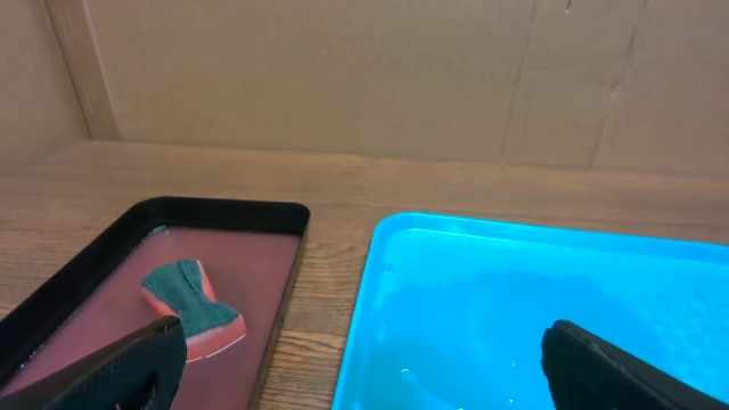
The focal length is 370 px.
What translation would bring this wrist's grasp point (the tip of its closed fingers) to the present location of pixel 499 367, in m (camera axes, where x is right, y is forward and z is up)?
(0.100, 0.178, -0.086)

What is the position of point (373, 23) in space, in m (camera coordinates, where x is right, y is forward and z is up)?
(0.010, 0.531, 0.263)

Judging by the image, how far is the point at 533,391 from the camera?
0.842 feet

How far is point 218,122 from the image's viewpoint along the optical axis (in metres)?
0.623

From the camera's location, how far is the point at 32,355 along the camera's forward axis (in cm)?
26.3

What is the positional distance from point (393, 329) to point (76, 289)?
0.263 metres

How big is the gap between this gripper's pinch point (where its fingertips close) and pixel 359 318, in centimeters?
20.9

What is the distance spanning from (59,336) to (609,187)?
66.0cm

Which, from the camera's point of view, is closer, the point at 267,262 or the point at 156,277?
the point at 156,277

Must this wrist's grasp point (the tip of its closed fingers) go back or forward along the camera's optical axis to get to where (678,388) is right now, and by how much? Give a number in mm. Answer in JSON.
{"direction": "back", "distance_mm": 34}

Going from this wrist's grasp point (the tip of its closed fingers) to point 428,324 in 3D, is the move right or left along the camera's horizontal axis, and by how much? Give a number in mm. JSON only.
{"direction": "right", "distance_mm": 53}

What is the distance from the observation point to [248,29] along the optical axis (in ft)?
1.802

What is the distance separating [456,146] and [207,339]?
0.472m

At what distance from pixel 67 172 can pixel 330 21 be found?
17.35 inches

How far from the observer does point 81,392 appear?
0.201ft

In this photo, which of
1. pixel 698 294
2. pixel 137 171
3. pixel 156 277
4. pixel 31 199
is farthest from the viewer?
pixel 137 171

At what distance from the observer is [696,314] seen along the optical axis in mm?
322

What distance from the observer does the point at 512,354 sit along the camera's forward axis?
11.10 inches

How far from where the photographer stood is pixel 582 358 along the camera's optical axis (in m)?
0.079

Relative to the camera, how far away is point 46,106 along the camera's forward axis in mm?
585

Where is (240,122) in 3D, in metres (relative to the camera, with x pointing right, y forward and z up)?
(-0.210, 0.619, 0.140)

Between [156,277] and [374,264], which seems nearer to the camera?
[156,277]

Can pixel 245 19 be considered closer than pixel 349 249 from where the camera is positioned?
No

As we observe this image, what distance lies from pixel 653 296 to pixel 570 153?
0.311 meters

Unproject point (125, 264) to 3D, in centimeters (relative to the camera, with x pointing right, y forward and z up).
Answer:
(-23.0, 35.2, -5.6)

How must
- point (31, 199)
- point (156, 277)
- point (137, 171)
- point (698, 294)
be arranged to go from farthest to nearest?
point (137, 171), point (31, 199), point (698, 294), point (156, 277)

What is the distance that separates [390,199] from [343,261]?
0.140 meters
